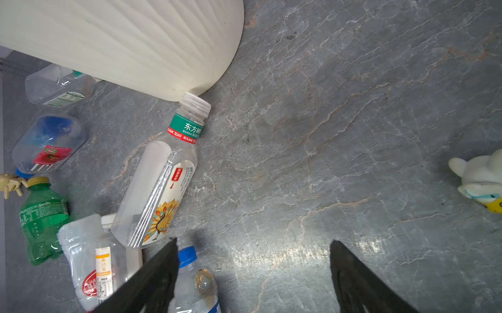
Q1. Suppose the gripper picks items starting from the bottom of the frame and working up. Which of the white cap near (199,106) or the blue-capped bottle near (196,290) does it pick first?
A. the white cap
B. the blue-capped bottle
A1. B. the blue-capped bottle

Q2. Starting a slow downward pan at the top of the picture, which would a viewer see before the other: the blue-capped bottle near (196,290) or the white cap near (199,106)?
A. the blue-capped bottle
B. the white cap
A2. B. the white cap

